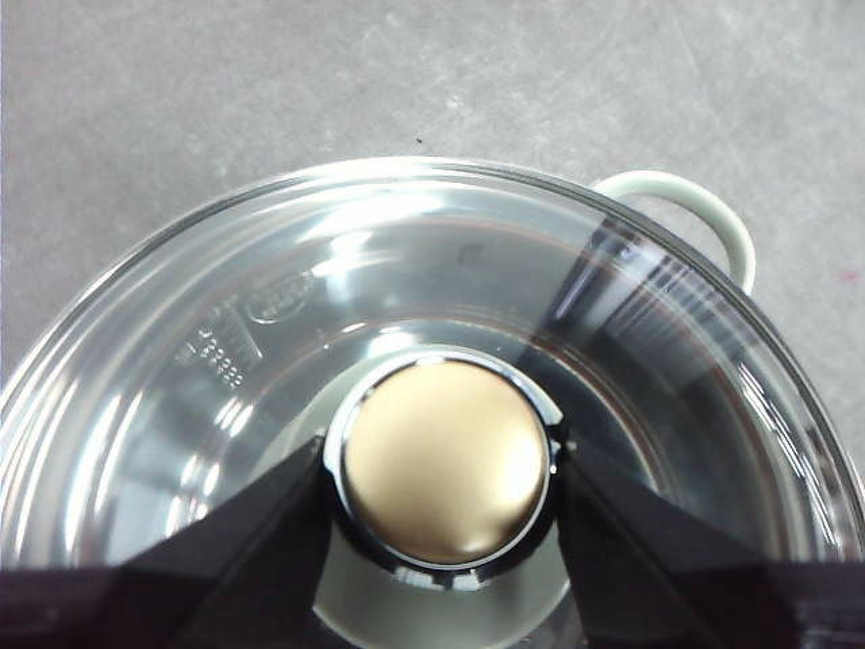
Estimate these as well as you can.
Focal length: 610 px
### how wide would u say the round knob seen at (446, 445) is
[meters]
About 0.035 meters across.

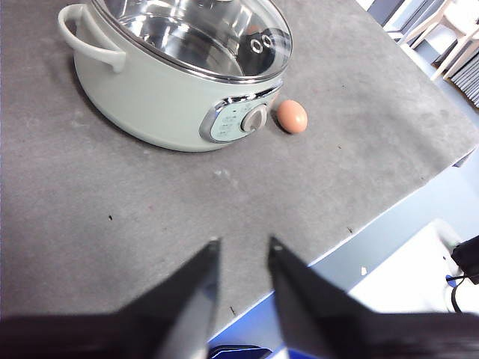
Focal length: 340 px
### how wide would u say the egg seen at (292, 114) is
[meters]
About 0.048 meters across.

